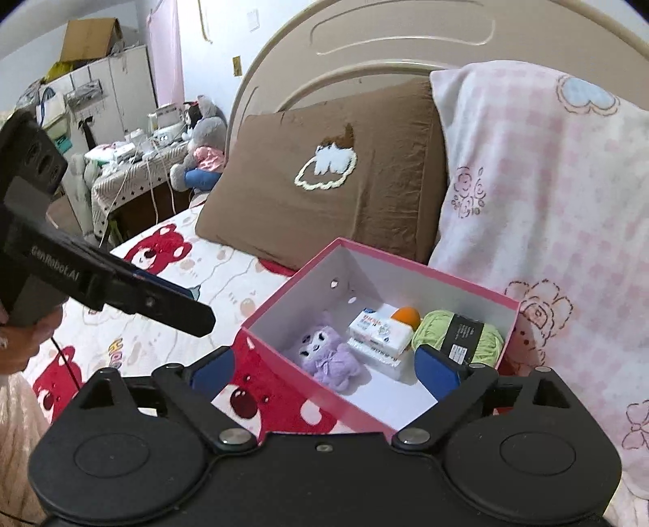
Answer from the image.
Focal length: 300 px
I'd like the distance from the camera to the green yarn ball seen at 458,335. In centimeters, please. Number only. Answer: 33.0
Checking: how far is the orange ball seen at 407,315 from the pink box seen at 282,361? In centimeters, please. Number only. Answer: 18.8
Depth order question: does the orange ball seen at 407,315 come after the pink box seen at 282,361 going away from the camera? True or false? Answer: True.
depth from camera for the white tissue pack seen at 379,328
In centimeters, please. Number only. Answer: 38.3
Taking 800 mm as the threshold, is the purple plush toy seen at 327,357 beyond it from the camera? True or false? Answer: False.
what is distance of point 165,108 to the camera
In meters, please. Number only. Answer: 1.248
